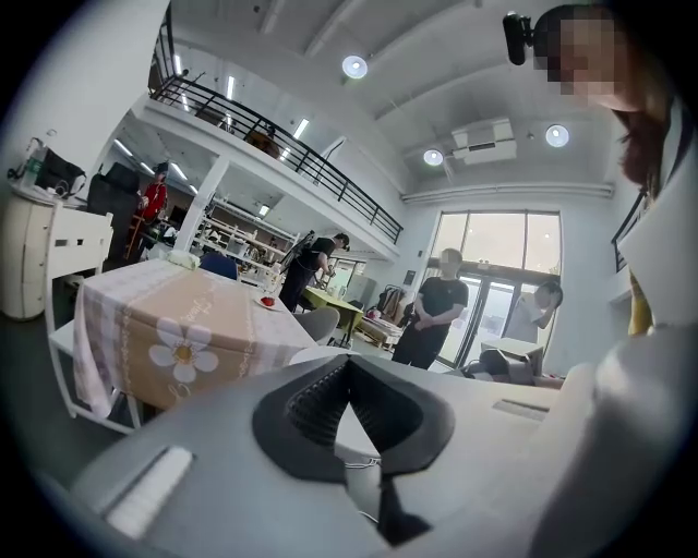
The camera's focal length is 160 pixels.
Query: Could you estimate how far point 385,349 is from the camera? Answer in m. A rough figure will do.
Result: The camera is 3.4 m from point 385,349.
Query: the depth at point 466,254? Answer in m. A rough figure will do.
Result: Estimated at 3.8 m.
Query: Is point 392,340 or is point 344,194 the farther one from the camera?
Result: Looks like point 344,194.
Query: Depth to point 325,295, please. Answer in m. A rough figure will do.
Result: About 2.3 m.
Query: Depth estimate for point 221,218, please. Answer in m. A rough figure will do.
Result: Point 221,218 sits about 3.0 m away.
